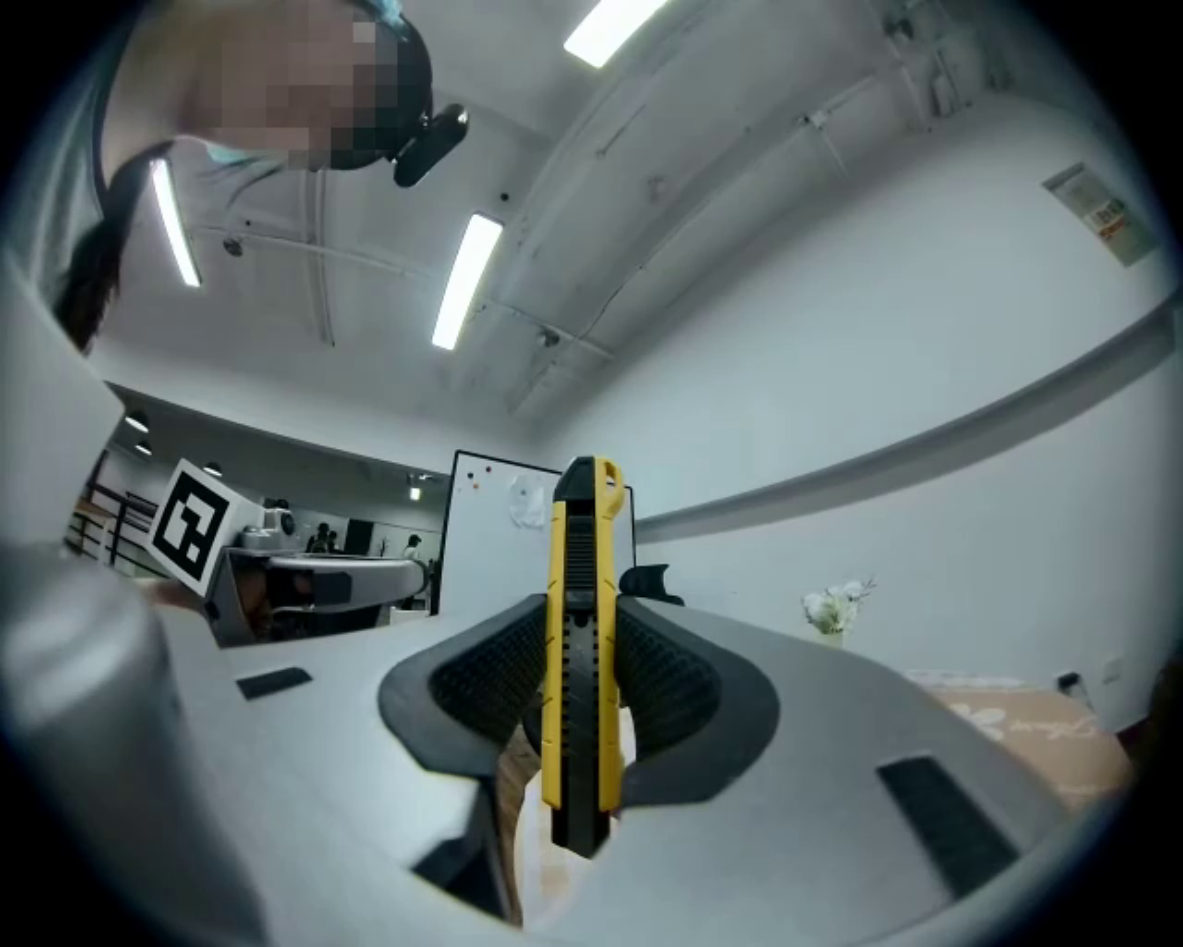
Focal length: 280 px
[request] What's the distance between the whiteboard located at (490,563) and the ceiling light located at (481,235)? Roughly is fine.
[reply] 184 cm.
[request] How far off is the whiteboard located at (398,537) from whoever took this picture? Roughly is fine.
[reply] 455 cm.
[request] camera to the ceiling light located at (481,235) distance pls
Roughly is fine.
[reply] 130 cm.
